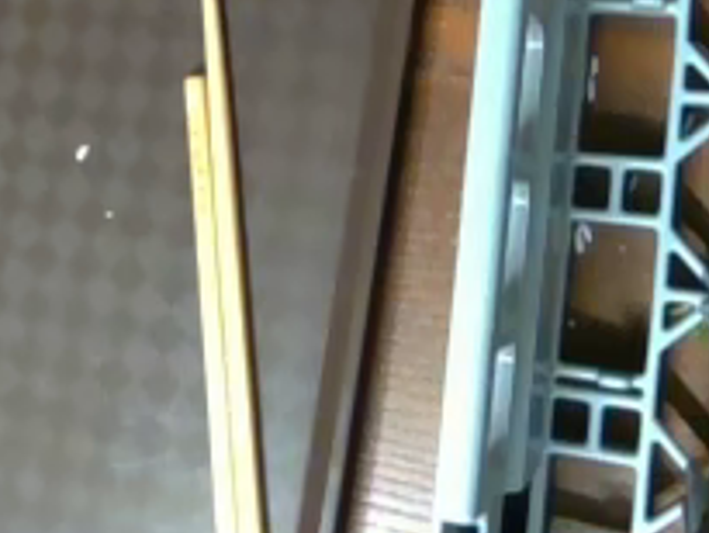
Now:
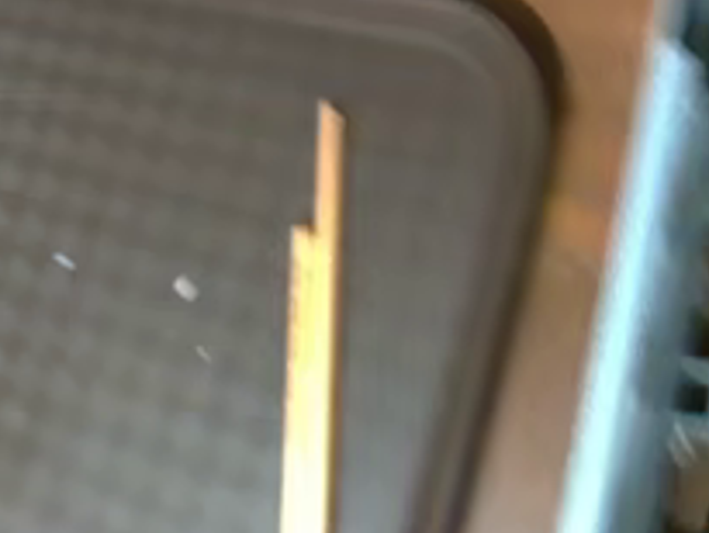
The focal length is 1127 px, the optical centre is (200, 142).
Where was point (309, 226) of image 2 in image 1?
[201, 74]
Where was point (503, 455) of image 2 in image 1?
[411, 271]
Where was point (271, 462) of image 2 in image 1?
[187, 311]
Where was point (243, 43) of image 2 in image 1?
out of view
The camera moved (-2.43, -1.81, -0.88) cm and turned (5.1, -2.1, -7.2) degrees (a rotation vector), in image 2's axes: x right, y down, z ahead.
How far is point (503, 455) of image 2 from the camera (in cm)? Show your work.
Same point in image 1: (411, 271)
Lens distortion: small
Corrected for the turn = (411, 271) rotated by (-5.1, 2.1, 7.2) degrees = (433, 404)
Shift in x = 433 - 503 = -70 px
Pixels from centre = 433 - 200 = 233 px
Depth = (focal length * move right - pixels from centre * move ahead) / shift = (1127 * (-2.43) - 233 * (-0.88)) / (-70) = (-2738.61 - (-205.04)) / (-70) = -2533.57 / (-70) = 36.2 cm
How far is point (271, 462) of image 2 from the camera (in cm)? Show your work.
Same point in image 1: (187, 311)
Lens distortion: small
Corrected for the turn = (187, 311) rotated by (-5.1, 2.1, 7.2) degrees = (201, 415)
Shift in x = 201 - 271 = -70 px
Pixels from centre = 201 - 200 = 1 px
Depth = (focal length * move right - pixels from centre * move ahead) / shift = (1127 * (-2.43) - 1 * (-0.88)) / (-70) = (-2738.61 - (-0.88)) / (-70) = -2737.73 / (-70) = 39.1 cm
